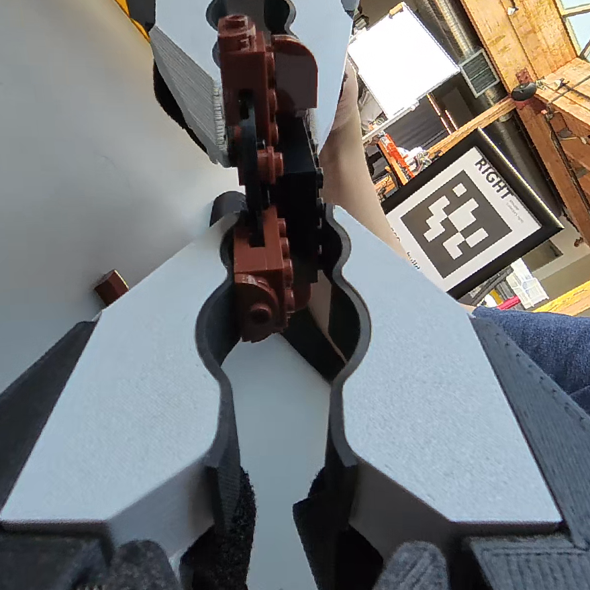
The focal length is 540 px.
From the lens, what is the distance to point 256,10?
0.768 ft

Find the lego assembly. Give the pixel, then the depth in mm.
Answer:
[271, 176], 113 mm

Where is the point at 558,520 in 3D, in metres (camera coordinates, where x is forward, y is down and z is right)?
(0.066, 0.026, 0.031)

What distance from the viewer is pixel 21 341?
0.683 ft

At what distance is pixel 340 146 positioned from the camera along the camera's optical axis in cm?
32.5

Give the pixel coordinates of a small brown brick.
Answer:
[110,289]

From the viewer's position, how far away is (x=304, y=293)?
0.135 metres

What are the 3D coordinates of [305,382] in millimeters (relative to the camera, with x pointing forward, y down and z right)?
(428, 67, 8)

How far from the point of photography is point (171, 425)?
0.077 meters

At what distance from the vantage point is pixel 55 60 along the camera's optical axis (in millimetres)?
347

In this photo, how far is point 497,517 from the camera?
0.066 meters

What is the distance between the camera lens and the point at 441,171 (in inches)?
41.48
